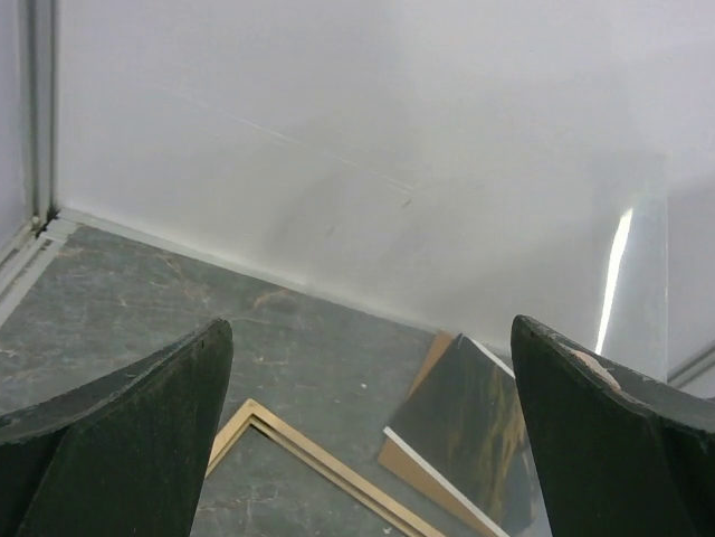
[INFO] closer to camera (the spot at pixel x=665, y=114 vs the spot at pixel x=34, y=441): the spot at pixel x=34, y=441
[INFO] closer to camera (the spot at pixel x=521, y=38 vs the spot at pixel x=325, y=186): the spot at pixel x=521, y=38
[INFO] the spot at pixel x=678, y=82 depth value: 59.7 centimetres
[INFO] camera-to-spot at pixel x=520, y=26 distance: 56.4 centimetres
[INFO] the spot at pixel x=493, y=126 range from camera: 64.7 centimetres
